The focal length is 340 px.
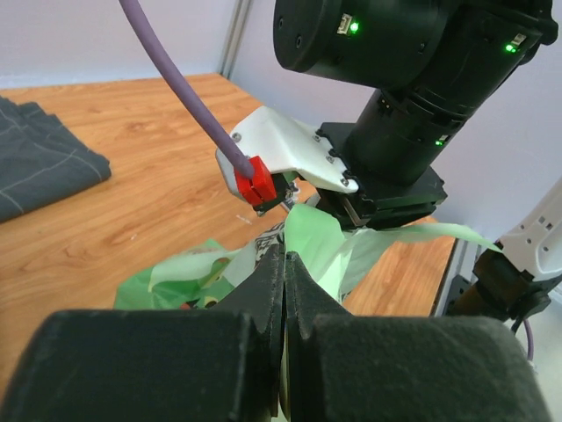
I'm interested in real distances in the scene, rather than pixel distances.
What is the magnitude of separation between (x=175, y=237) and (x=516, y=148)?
65.1cm

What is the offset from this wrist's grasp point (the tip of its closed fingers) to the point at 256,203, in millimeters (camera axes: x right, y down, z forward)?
(-15, -24, 35)

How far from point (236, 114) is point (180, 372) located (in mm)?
767

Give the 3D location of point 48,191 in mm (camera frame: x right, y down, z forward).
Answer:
(-274, -26, 390)

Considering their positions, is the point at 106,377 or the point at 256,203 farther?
the point at 256,203

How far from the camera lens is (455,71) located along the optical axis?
0.549 feet

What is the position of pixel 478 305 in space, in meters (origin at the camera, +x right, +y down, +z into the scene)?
(0.269, 0.128, 0.477)

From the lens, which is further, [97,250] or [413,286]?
[413,286]

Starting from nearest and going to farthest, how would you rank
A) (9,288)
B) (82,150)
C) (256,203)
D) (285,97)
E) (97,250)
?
(256,203)
(9,288)
(97,250)
(82,150)
(285,97)

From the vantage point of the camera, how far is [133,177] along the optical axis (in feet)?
1.59

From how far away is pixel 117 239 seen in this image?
397 millimetres

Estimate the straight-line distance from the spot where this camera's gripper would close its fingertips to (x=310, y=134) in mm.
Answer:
104

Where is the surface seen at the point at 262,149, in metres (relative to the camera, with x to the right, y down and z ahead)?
(-0.013, -0.036, 0.193)

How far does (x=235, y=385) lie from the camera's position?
0.106ft

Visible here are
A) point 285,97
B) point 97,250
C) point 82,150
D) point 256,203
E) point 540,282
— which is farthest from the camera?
point 285,97

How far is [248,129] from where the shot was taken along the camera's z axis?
203 mm

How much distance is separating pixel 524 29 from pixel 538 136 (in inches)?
23.99

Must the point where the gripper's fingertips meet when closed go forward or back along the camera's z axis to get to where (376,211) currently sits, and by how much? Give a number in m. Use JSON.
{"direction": "forward", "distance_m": 0.057}

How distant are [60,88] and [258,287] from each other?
65.5cm

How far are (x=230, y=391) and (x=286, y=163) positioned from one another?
0.521 ft

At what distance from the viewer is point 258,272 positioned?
0.366 feet

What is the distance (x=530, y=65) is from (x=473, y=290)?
0.42 meters

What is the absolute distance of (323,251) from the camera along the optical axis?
0.583 feet

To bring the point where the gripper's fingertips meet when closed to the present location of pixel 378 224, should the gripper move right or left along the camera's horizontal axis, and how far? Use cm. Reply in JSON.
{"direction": "right", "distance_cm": 6.6}

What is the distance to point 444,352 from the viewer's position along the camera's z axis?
32mm

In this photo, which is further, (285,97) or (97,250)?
(285,97)

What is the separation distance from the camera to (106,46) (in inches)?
24.96
